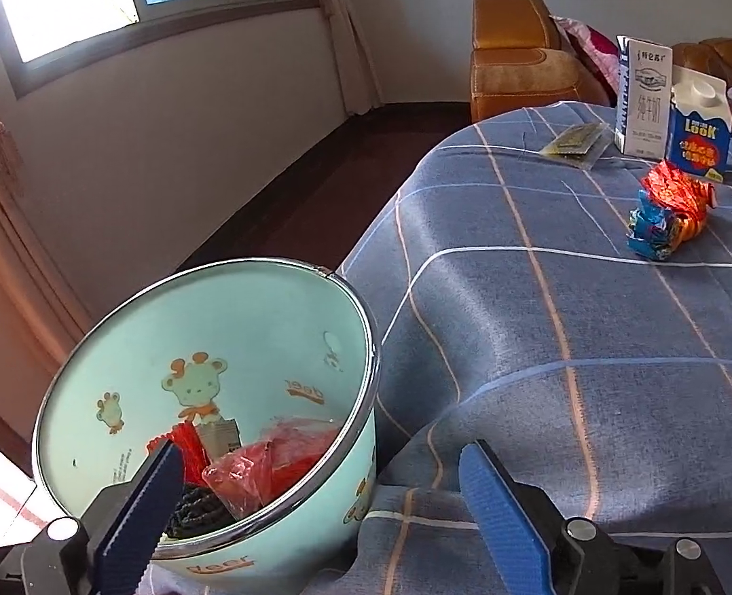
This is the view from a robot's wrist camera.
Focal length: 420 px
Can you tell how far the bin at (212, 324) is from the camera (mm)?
Depth: 324 millimetres.

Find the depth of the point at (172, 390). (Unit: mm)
326 millimetres.

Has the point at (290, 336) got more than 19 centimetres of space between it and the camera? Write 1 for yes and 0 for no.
1

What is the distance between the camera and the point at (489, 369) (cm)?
Depth: 19.0 centimetres.

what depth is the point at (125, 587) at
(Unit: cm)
Close to 5.8 centimetres.

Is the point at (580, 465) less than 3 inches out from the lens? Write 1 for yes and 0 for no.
0

